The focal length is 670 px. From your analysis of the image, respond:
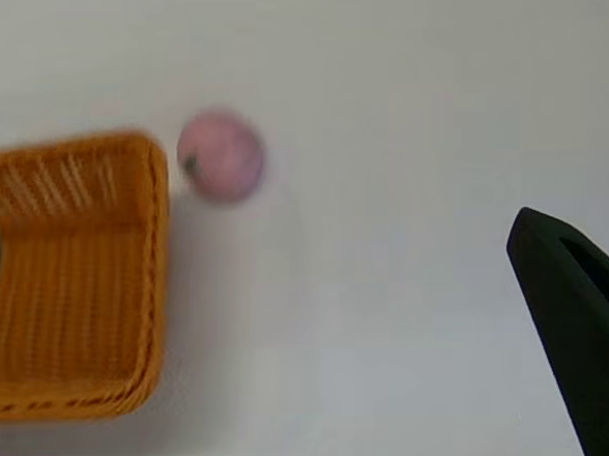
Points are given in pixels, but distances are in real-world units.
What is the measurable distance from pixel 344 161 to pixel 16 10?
1.194ft

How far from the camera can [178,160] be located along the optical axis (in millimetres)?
495

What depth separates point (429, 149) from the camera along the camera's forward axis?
1.622ft

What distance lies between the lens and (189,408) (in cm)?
44.9

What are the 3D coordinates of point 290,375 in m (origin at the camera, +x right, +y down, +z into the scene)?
(-0.011, 0.100, 0.449)

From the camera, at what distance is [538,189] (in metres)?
0.47

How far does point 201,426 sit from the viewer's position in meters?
0.44

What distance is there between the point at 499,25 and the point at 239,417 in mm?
338

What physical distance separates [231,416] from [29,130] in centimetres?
31.0

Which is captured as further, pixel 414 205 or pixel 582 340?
pixel 414 205

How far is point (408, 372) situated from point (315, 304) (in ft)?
0.25

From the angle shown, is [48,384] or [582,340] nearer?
[582,340]

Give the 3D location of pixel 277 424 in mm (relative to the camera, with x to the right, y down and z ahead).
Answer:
(-19, 130, 437)

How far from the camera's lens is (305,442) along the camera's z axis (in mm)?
431

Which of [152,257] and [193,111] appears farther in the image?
[193,111]

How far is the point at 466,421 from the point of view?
0.42 meters

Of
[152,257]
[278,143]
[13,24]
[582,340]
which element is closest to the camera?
[582,340]

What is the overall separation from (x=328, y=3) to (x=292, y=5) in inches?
1.16

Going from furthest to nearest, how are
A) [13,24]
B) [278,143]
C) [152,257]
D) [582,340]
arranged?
[13,24] → [278,143] → [152,257] → [582,340]

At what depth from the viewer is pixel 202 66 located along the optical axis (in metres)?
0.56

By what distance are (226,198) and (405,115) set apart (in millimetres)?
143

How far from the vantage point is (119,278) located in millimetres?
478

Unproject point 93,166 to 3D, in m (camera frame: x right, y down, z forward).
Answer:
(-0.148, -0.043, 0.454)
